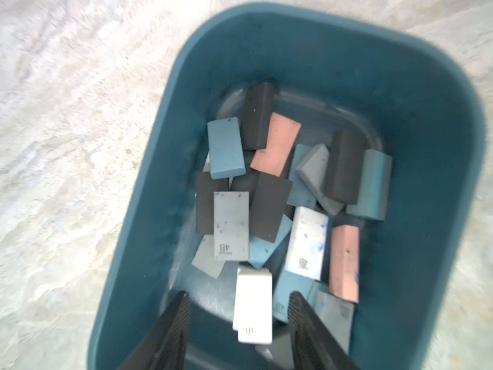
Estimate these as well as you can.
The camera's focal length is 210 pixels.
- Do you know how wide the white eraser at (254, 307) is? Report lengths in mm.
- 24 millimetres
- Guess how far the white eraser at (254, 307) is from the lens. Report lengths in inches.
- 5.8 inches
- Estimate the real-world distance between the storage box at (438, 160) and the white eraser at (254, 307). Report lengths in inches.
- 5.6 inches
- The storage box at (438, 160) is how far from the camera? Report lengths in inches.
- 4.5 inches
